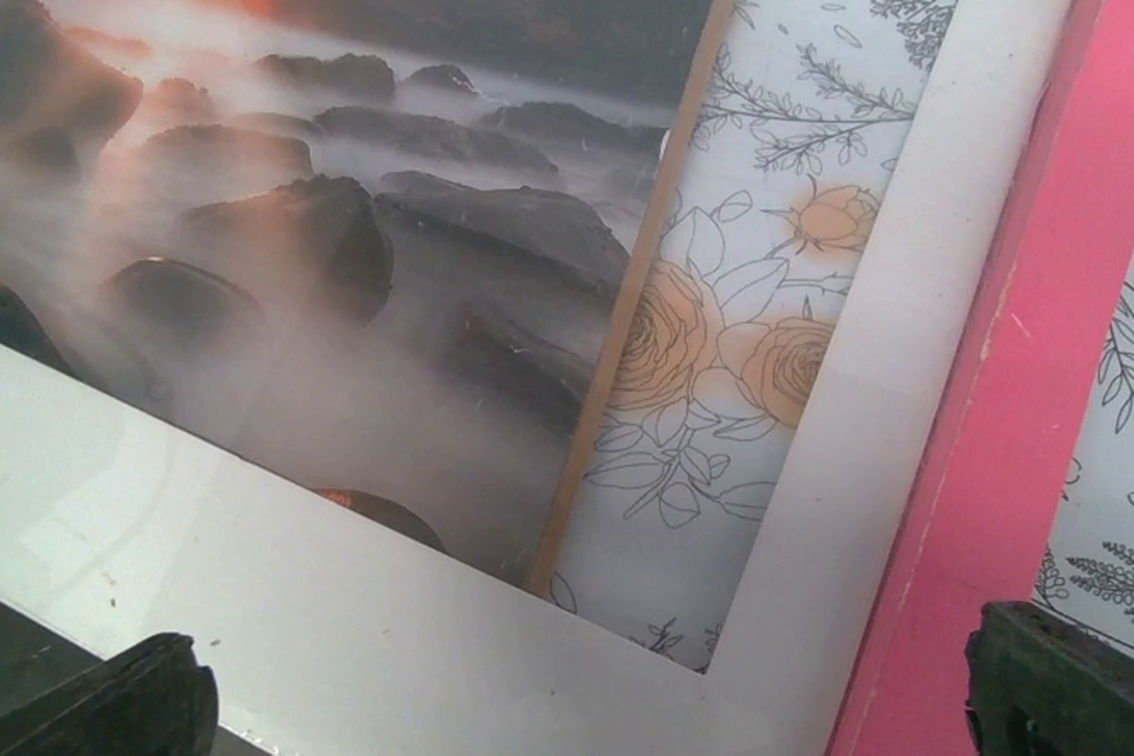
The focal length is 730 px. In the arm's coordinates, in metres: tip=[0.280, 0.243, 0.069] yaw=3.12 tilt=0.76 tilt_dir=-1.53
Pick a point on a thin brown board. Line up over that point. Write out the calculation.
Thin brown board: pixel (635, 292)
Where the gripper would land: (580, 667)
Offset right in the image ≈ 0.014 m
Offset up in the image ≈ 0.082 m
Image right, in the arm's axes = (cos(yaw), sin(yaw)) = (cos(3.12), sin(3.12)) = (-1.000, 0.022)
Image up, in the arm's axes = (-sin(yaw), cos(yaw)) = (-0.022, -1.000)
Move = offset right × image right + offset up × image up = 0.014 × (-1.000, 0.022) + 0.082 × (-0.022, -1.000) = (-0.016, -0.082) m
Goal = tip + move = (0.280, 0.243) + (-0.016, -0.082) = (0.264, 0.161) m
Length of the move = √((-0.016)² + (-0.082)²) = 0.084 m
Lined up already (within 0.02 m)? 0.084 ≥ 0.02, so no
